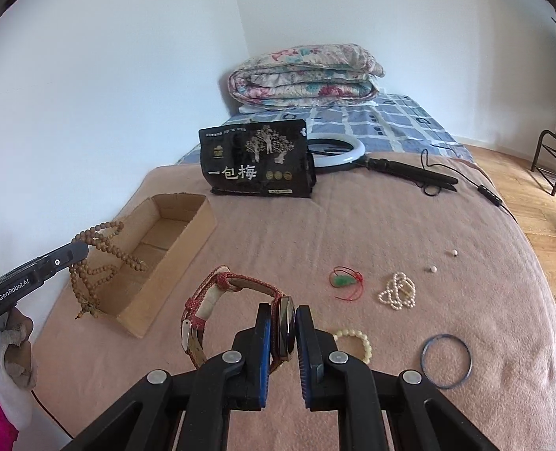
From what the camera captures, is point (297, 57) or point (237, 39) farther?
point (237, 39)

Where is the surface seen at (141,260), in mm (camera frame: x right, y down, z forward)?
(-253, 60, 397)

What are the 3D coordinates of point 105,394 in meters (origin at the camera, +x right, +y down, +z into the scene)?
(-0.242, 0.227, 0.210)

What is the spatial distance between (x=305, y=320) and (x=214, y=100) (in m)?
1.171

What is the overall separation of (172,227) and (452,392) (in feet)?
1.730

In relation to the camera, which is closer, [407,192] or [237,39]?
[407,192]

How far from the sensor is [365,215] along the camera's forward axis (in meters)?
0.399

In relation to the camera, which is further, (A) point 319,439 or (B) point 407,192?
(B) point 407,192

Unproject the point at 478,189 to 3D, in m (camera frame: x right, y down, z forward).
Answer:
(0.447, -0.094, 0.406)

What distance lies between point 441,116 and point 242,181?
1580mm

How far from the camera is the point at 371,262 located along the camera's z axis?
0.319 m

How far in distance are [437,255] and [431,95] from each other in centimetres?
150.2

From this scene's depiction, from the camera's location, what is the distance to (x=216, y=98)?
1.039 metres

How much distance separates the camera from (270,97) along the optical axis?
1.060 m

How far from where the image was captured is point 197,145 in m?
0.931

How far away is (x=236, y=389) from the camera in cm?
6.1

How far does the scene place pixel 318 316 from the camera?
0.273 m

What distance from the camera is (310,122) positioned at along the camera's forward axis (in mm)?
872

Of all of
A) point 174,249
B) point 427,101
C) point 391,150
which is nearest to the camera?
point 174,249

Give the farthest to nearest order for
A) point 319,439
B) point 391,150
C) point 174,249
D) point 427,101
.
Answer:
point 427,101 > point 391,150 > point 174,249 > point 319,439

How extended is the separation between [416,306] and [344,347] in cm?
10.6

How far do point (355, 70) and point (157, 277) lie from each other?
3.585ft

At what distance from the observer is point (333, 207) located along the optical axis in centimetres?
42.9
